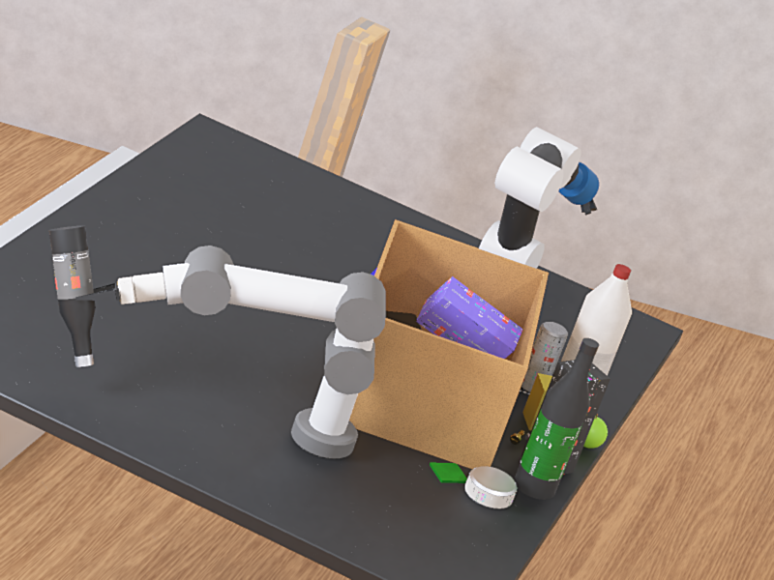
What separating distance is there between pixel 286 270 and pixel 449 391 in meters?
0.623

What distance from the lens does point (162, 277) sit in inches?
162.72

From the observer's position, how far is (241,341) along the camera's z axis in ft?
14.717

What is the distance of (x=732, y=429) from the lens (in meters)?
6.760

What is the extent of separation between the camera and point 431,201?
23.460ft

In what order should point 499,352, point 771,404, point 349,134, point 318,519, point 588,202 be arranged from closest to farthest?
point 318,519 → point 499,352 → point 588,202 → point 349,134 → point 771,404

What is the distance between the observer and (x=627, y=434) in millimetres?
6556

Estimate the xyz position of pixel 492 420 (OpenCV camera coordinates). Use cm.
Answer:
(18.3, 22.4, 429.1)

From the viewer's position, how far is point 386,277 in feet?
15.235

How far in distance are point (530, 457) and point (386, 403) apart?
266 mm

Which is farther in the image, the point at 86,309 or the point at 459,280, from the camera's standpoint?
the point at 459,280

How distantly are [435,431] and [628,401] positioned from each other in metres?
0.560

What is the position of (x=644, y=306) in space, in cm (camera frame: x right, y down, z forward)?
(75.3, 4.9, 726.9)

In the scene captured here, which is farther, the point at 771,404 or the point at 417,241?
the point at 771,404

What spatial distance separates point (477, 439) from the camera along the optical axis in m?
4.312

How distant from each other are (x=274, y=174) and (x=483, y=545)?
1271 mm

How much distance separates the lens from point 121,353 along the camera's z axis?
4.323 m
